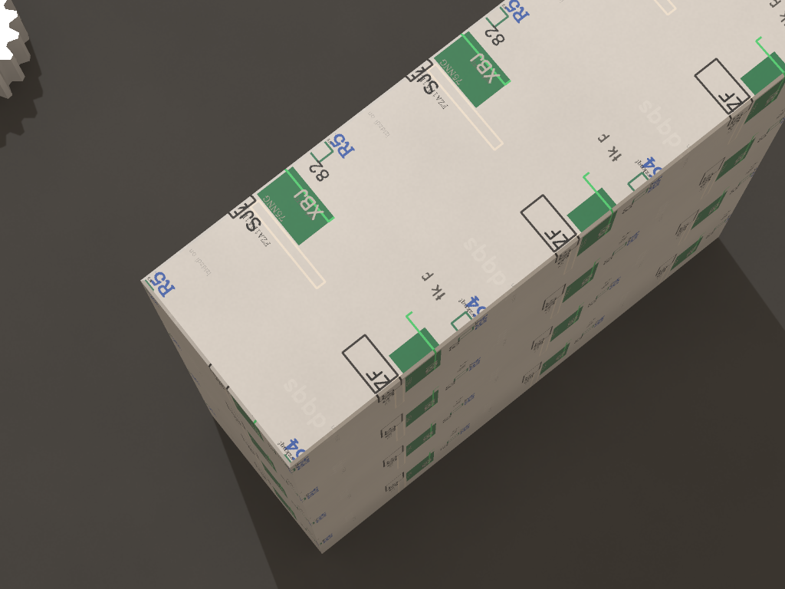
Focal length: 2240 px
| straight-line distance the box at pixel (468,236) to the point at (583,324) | 15.4 cm |
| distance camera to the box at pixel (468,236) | 53.5 cm |
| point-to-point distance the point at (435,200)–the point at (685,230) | 14.7 cm |
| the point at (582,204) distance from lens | 53.6 cm |
